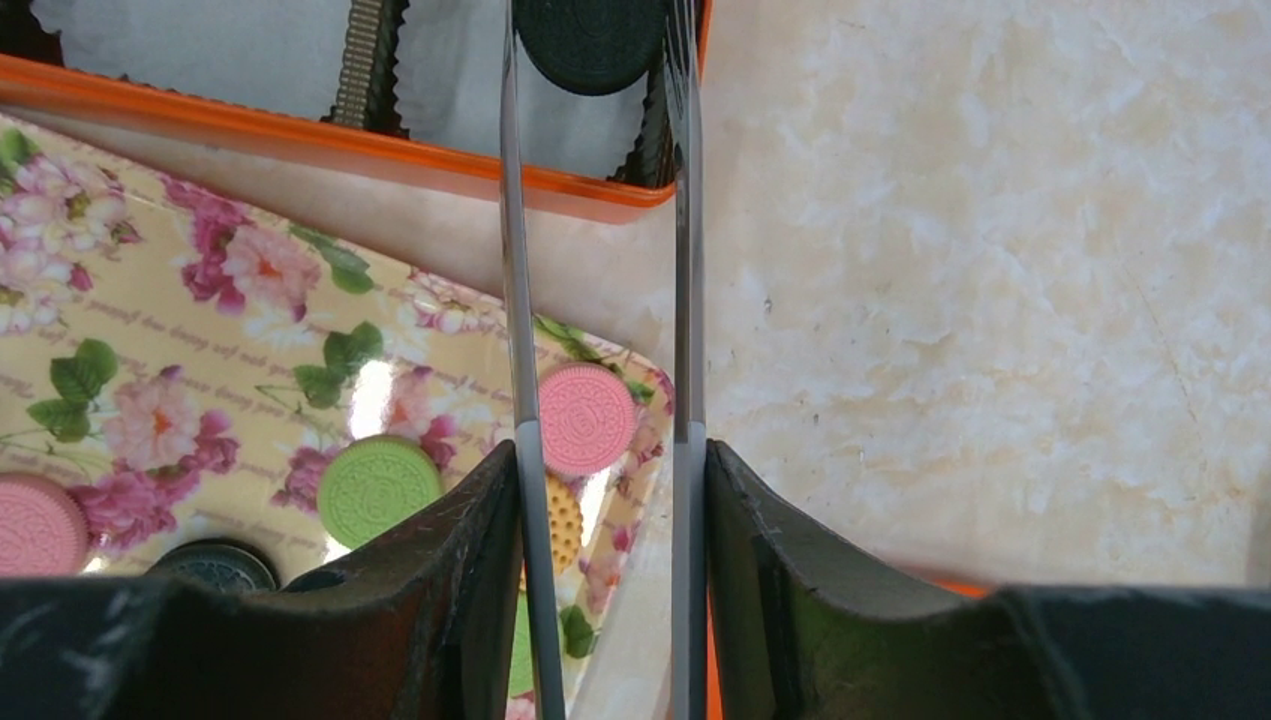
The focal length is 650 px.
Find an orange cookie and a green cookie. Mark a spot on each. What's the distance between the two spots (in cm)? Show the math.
Orange cookie: at (558, 513), depth ≈ 10.1 cm
Green cookie: at (381, 479), depth ≈ 24.3 cm
Difference in the image plane ≈ 8.6 cm
Depth difference = 24.3 - 10.1 = 14.2 cm
Straight-line distance = sqrt(difference in the image plane^2 + depth difference^2) = sqrt(8.6^2 + 14.2^2) = 16.6 cm
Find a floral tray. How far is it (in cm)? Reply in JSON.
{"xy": [222, 344], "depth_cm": 23.5}
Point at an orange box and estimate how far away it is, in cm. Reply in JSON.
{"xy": [41, 86], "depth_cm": 17.8}
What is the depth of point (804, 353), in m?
0.291
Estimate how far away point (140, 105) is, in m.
0.185
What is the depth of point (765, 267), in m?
0.284
